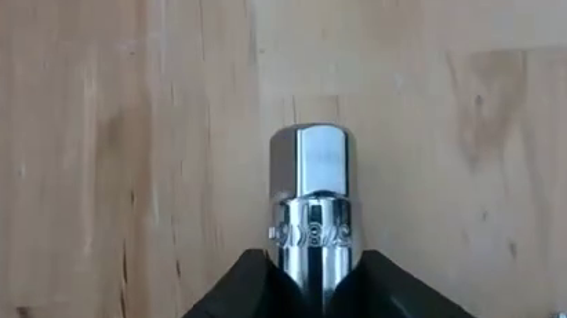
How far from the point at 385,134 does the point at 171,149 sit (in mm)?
48

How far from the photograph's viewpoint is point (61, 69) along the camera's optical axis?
10.4 centimetres

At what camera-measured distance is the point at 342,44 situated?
0.104m

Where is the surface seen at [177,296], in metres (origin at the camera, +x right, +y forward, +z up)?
(-0.023, 0.095, -0.030)

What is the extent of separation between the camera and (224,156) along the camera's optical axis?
100mm

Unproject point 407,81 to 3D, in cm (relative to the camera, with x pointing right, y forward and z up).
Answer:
(2.8, 10.2, 1.7)

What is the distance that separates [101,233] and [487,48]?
0.316 ft

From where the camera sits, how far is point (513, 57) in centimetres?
10.3

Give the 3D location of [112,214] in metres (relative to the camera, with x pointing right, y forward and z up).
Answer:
(-0.038, 0.098, -0.012)

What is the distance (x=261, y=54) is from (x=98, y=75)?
38 millimetres

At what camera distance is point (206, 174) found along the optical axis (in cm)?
9.9

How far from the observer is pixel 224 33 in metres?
0.105

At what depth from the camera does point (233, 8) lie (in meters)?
0.105

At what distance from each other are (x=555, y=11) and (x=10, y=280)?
0.450 feet

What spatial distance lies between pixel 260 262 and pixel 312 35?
53 millimetres

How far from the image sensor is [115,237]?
0.318 ft

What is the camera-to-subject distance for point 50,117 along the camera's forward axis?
0.102m

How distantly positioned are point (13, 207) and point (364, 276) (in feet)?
0.261
